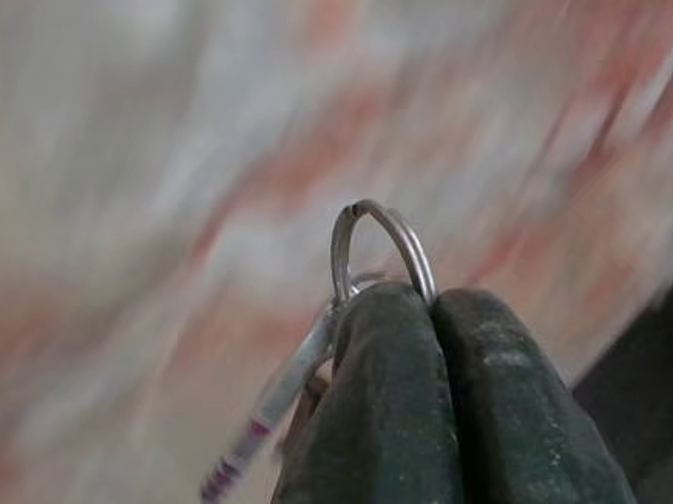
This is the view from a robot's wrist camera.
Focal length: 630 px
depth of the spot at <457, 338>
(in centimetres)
7.5 cm
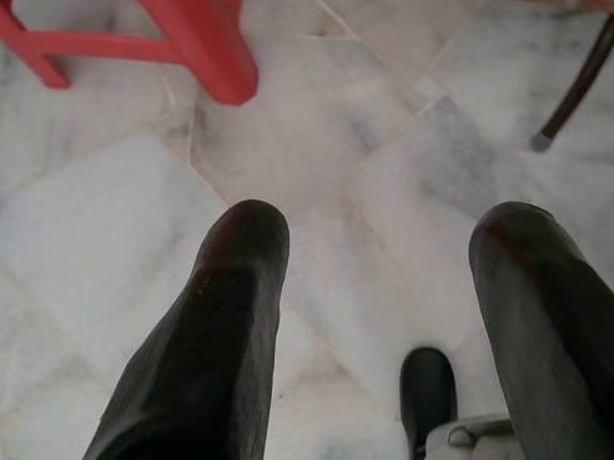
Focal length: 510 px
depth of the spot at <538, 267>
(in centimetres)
7.5 cm
